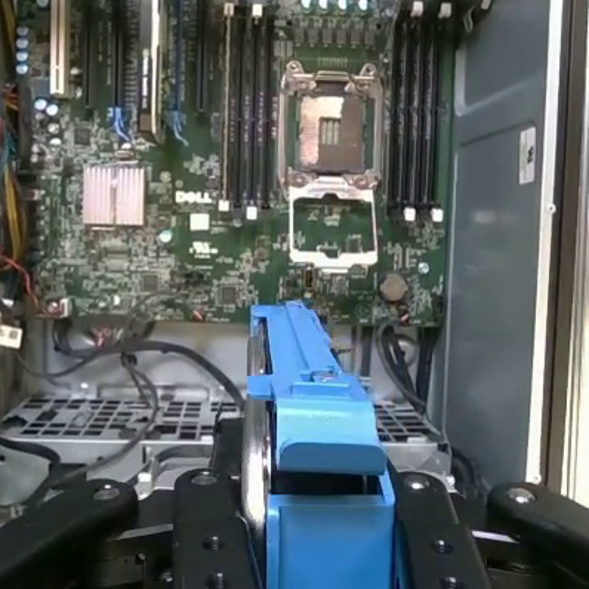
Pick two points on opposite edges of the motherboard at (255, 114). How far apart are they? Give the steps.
Real size ≈ 31.5 cm
Edge pixels: (20, 111), (448, 118)
Apparent size = √((448 - 20)² + (118 - 111)²) = 428 px
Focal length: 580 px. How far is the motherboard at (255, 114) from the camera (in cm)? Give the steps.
Depth = focal length · real size / apparent size = 580 · 31.5 / 428 = 42.7 cm
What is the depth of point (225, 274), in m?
0.436
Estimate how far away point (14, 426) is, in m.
0.378
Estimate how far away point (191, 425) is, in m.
0.394
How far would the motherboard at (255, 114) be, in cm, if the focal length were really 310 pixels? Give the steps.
Depth = focal length · real size / apparent size = 310 · 31.5 / 428 = 22.8 cm
